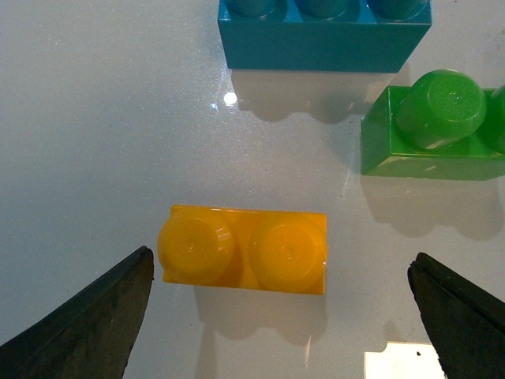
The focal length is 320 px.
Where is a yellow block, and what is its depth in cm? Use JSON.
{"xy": [271, 250], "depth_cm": 9.9}
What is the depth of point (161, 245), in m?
0.103
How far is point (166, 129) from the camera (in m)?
0.178
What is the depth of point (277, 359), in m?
0.152
